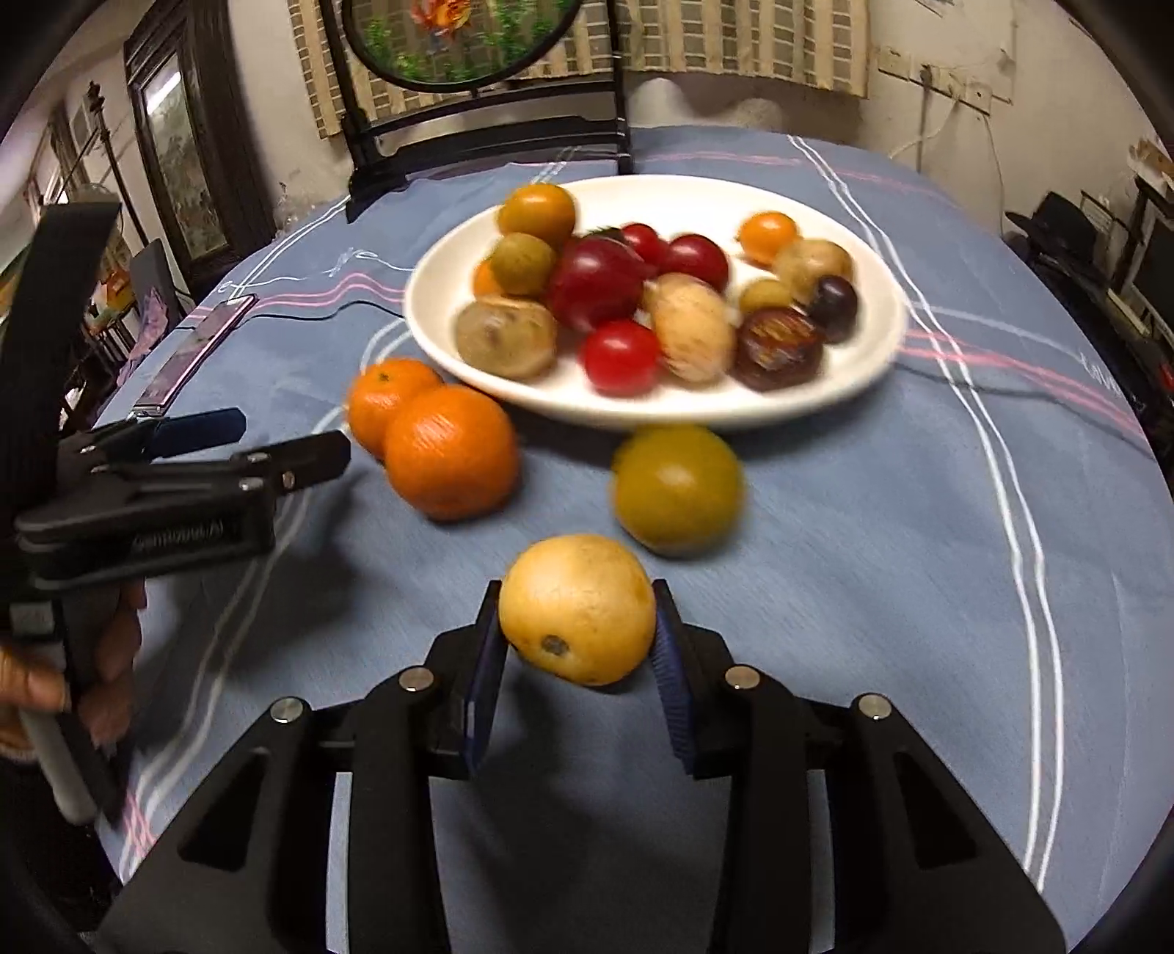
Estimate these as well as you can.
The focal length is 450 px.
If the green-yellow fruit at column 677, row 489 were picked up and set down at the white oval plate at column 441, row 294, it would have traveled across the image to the left.
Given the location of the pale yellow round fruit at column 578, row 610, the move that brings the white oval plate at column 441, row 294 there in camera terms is 7.3 centimeters right, 12.6 centimeters down and 12.0 centimeters back.
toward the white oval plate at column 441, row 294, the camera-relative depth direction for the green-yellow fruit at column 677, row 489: farther
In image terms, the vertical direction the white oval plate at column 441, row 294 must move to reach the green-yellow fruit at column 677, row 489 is down.
